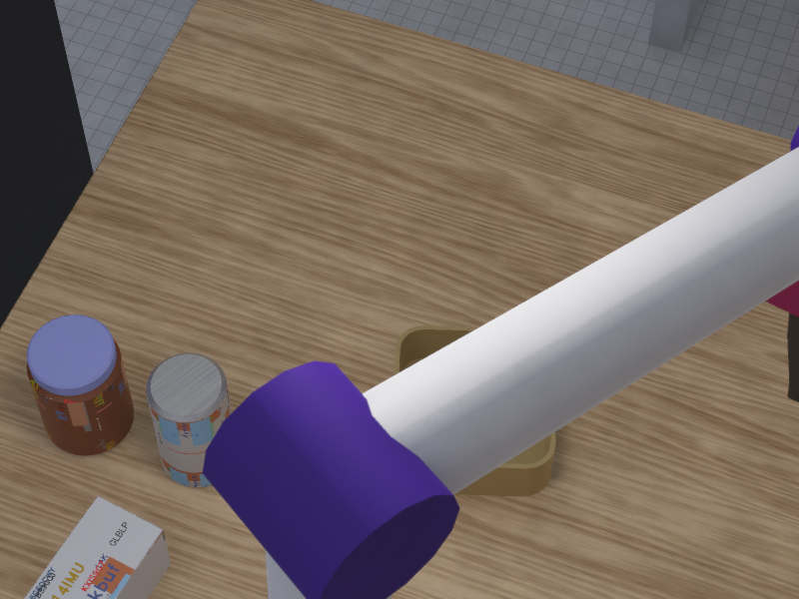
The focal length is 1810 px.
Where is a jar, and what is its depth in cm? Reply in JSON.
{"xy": [80, 384], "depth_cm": 147.9}
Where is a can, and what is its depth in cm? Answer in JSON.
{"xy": [187, 412], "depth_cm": 145.8}
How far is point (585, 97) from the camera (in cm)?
179.8
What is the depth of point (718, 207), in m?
0.976
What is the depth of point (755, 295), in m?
0.970
